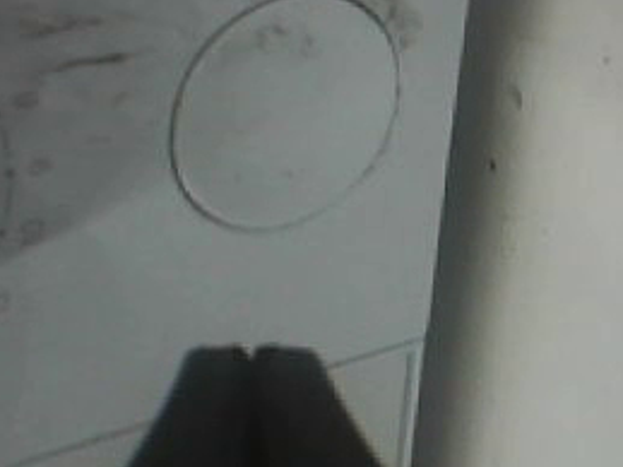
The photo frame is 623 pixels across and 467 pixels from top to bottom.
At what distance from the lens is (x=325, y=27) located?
15.9cm

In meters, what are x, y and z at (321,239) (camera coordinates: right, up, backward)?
(0.001, -0.001, -0.177)

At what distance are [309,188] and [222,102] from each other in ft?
0.071

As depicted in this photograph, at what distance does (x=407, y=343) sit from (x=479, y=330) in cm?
2.5

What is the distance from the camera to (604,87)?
176 millimetres

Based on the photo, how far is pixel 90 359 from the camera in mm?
167

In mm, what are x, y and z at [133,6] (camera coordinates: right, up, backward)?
(-22, 28, -143)

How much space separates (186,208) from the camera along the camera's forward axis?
0.531ft

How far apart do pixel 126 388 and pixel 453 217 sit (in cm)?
7.3

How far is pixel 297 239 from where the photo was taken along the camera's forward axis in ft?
0.574

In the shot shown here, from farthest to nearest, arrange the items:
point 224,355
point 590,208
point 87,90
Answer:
point 590,208
point 87,90
point 224,355

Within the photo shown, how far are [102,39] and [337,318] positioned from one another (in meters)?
0.064

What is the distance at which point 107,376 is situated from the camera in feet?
0.558

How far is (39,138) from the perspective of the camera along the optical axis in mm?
145

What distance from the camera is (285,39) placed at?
6.16 inches

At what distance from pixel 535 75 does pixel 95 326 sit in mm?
79

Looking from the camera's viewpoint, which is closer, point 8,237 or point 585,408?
point 8,237

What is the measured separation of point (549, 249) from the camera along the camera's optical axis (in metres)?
0.195

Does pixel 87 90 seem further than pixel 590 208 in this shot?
No

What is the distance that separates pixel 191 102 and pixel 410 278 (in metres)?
0.054

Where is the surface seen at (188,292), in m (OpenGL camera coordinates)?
(-0.017, -0.008, -0.170)

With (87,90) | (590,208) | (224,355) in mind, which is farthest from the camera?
(590,208)
